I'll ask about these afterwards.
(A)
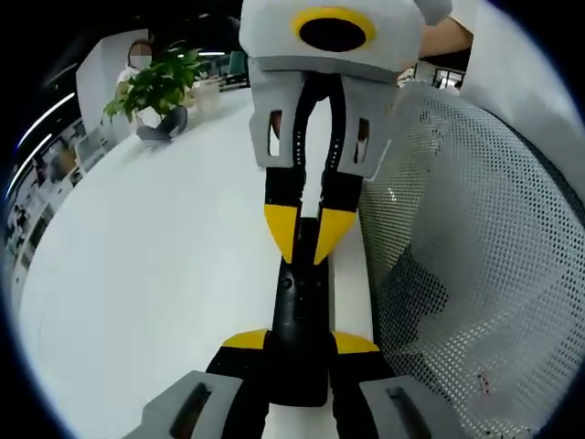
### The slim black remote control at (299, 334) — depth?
4.8 inches

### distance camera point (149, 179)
11.0 inches

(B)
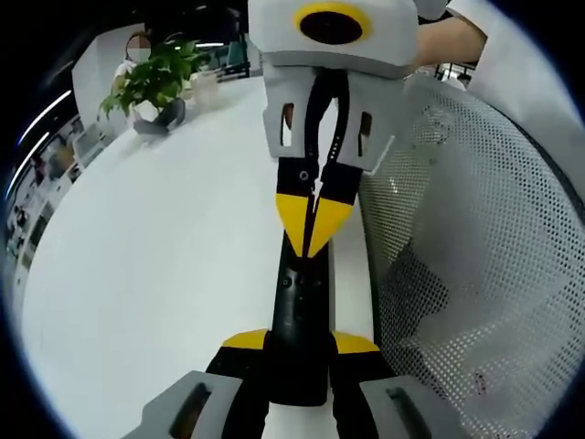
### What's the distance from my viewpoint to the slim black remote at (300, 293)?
5.7 inches

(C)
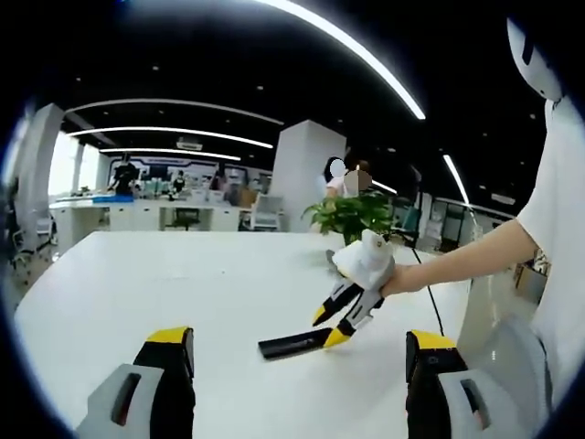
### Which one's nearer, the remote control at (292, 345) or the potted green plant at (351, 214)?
the remote control

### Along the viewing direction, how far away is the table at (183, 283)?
16.9 inches

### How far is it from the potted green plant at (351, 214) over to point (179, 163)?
181.3 inches

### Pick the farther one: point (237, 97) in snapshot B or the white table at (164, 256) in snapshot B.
point (237, 97) in snapshot B

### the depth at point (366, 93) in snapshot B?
3.3 inches

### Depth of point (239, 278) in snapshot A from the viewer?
6.3 inches

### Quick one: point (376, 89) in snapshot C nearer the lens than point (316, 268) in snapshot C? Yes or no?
no

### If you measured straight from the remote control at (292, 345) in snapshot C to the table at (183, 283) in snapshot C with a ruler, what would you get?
13.2 inches

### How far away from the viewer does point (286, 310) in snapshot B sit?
5.4 inches

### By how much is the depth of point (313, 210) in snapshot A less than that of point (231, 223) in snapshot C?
89.9 inches

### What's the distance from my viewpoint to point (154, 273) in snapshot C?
17.0 inches

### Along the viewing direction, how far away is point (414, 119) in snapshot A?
6.2 inches

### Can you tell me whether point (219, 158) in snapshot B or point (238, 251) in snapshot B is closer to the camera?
point (238, 251) in snapshot B

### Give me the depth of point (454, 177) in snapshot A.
4.5 inches

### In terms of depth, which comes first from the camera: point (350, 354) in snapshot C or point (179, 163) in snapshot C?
point (350, 354) in snapshot C

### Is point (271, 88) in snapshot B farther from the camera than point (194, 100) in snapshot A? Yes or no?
no

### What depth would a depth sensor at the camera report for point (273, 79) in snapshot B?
3.5 inches

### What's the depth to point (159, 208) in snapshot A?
8.7 inches

